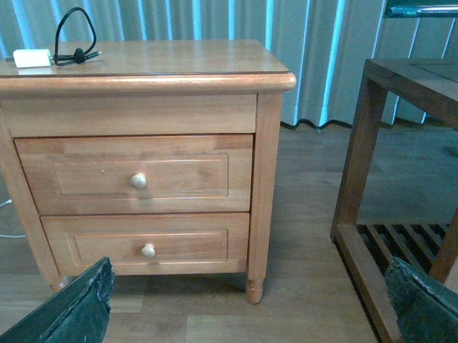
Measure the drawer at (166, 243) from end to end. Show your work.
Real span ≈ 37.0 cm
Edges: (50, 246), (247, 242)
Span in pixels = sqrt((247 - 50)^2 + (246 - 242)^2) = 197 px
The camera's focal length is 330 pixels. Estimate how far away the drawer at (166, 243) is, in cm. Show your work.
Depth = focal length * real span / span in pixels = 330 * 37.0 / 197 = 62.0 cm
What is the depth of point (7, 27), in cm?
136.4
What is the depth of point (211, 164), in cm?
54.0
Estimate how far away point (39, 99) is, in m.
0.47
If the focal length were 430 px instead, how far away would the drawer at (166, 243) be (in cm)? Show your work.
Depth = focal length * real span / span in pixels = 430 * 37.0 / 197 = 80.8 cm
